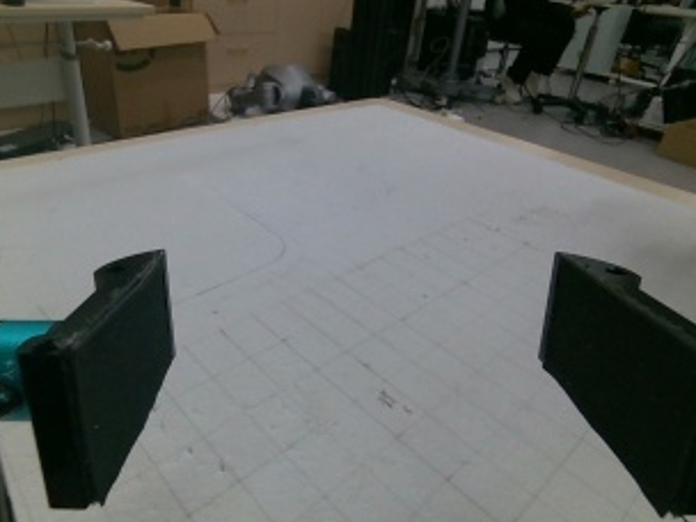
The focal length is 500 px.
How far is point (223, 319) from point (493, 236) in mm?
207

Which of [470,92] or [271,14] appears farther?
[470,92]

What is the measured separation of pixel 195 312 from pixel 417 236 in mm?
165

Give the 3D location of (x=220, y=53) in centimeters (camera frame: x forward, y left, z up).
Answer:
(270.4, 71.2, 116.0)

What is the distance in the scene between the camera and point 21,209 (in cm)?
31.2

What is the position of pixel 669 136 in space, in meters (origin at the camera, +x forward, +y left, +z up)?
(2.836, -1.751, 0.684)

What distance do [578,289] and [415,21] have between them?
13.245 ft

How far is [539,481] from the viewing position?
0.621ft

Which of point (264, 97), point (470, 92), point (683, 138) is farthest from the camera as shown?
point (470, 92)

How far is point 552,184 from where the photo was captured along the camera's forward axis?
0.471 m

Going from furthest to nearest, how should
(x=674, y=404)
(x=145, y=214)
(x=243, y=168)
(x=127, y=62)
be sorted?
(x=127, y=62) → (x=243, y=168) → (x=145, y=214) → (x=674, y=404)

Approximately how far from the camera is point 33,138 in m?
2.000

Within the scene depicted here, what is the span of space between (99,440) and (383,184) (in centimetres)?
37.1

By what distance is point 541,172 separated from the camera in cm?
49.4

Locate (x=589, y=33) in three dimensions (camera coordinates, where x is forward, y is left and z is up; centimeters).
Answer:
(365.1, -171.8, 163.0)

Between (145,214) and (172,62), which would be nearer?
(145,214)

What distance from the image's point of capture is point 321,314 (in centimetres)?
25.6

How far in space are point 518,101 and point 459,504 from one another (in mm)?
3969

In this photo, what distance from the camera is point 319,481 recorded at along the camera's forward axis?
0.175 meters

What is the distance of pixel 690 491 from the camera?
0.069 metres

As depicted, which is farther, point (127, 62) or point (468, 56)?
point (468, 56)

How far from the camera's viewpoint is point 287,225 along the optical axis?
0.335 m

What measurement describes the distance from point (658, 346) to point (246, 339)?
0.186 m
